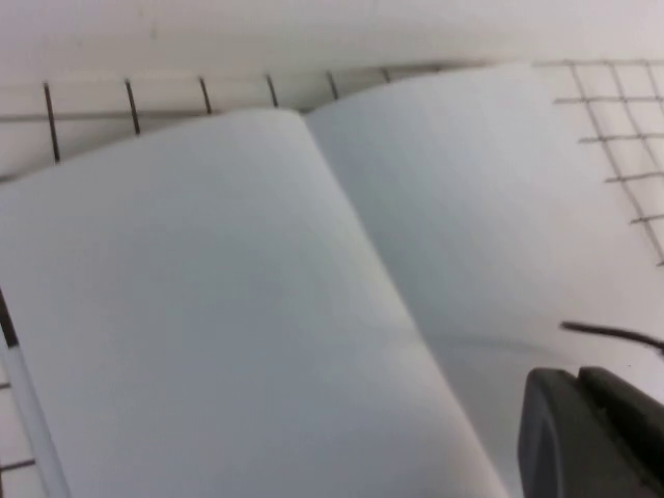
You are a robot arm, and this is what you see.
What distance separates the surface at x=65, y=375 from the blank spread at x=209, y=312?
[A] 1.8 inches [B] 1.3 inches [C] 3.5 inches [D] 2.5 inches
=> [C] 3.5 inches
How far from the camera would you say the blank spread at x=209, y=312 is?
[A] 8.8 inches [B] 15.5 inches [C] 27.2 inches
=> [B] 15.5 inches
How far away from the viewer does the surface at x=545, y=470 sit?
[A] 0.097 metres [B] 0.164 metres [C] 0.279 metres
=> [A] 0.097 metres
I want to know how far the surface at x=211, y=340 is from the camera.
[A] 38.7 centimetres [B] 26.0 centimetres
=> [A] 38.7 centimetres
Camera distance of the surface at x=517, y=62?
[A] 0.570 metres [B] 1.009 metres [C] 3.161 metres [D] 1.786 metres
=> [A] 0.570 metres
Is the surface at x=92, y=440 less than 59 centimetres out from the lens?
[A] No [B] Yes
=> [B] Yes
